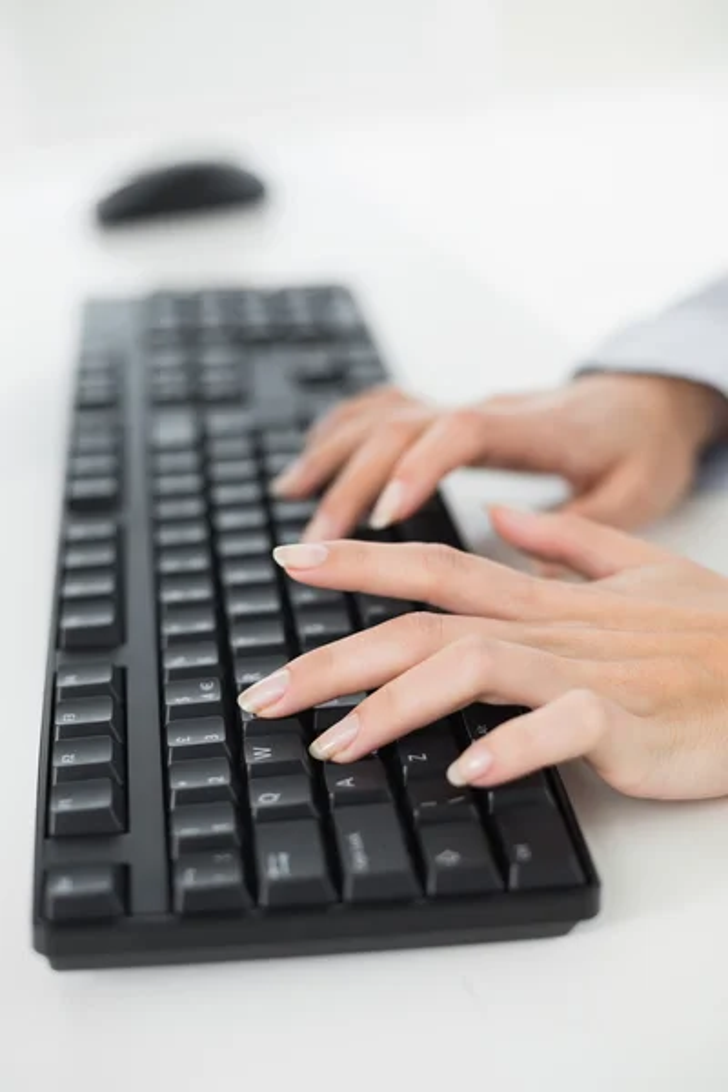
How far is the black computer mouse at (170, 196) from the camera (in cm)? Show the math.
Endpoints: (95, 211), (265, 185)
True size ≈ 12.9 cm
Apparent size = √((265 - 95)² + (211 - 185)²) = 172 px
Focal length ≈ 1370 px
Depth = focal length × true size / apparent size = 1370 × 12.9 / 172 = 102.8 cm
